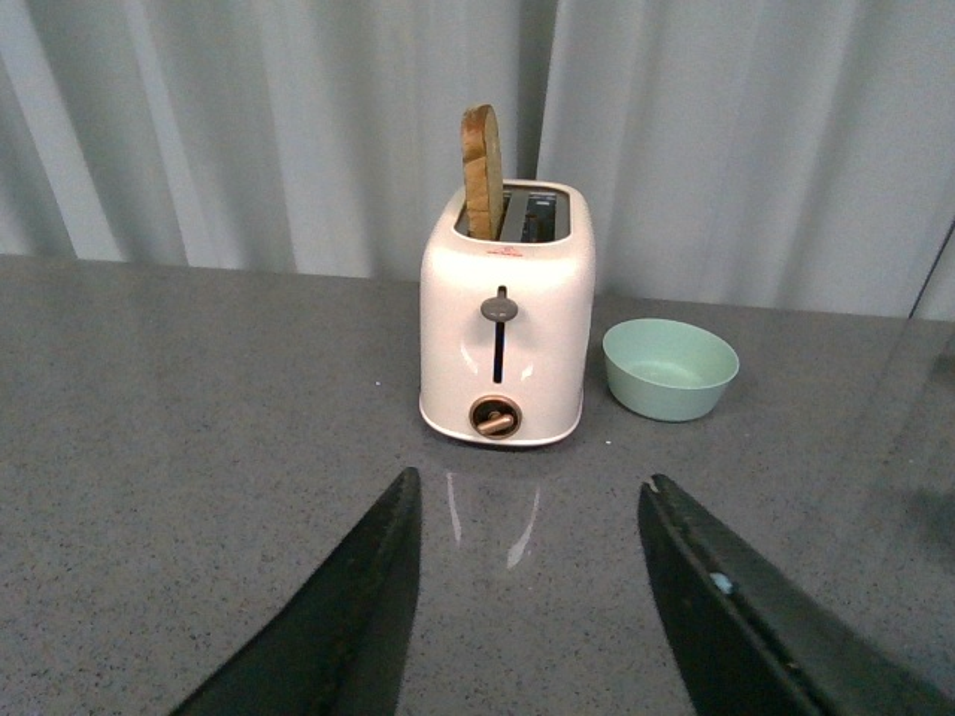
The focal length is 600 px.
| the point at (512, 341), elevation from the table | 4 in |
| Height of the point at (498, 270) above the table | 6 in |
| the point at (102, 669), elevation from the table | 0 in |
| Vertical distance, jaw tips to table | 9 in |
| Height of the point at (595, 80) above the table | 10 in |
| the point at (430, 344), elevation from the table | 4 in |
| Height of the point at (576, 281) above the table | 6 in |
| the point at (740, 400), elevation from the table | 0 in |
